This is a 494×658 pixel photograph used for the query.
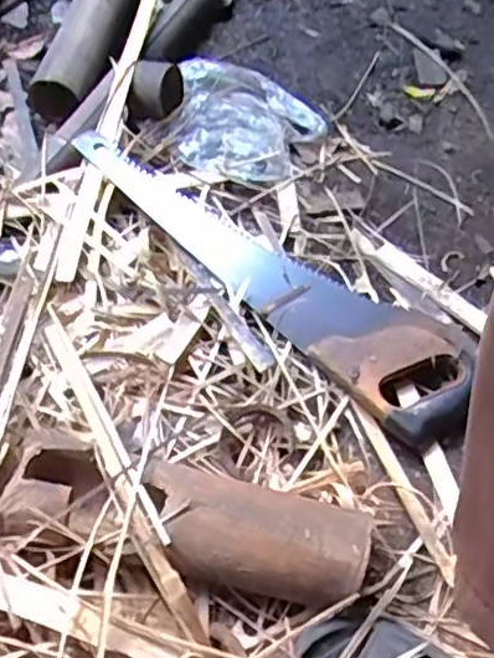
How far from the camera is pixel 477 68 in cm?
102.0

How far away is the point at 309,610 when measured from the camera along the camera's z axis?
59.3cm

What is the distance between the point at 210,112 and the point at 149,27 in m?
0.141

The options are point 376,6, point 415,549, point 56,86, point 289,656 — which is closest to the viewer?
point 289,656

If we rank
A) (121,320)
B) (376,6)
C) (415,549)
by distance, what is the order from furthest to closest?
(376,6)
(121,320)
(415,549)

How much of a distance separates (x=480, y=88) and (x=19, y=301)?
0.675 metres

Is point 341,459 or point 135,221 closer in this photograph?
point 341,459

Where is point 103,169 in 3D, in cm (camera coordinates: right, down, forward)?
(-15.6, -17.4, 81.0)

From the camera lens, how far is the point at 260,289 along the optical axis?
0.749 meters

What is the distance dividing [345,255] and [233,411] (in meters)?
0.246

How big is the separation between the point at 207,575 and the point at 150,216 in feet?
1.271

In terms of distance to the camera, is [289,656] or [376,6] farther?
[376,6]

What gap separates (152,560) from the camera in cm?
56.7

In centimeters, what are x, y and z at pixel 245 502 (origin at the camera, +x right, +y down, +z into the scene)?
(-0.1, 13.8, 58.4)

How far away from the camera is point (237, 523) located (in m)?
0.573

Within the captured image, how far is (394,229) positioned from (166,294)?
11.52 inches

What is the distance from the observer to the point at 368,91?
98.4 cm

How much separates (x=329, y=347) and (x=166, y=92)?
0.392 metres

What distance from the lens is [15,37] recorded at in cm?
101.6

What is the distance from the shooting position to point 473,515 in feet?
1.488

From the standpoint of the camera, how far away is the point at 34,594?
559 mm

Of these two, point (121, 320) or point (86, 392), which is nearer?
point (86, 392)

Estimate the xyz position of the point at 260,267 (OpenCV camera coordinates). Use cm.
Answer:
(1.4, -6.4, 76.2)
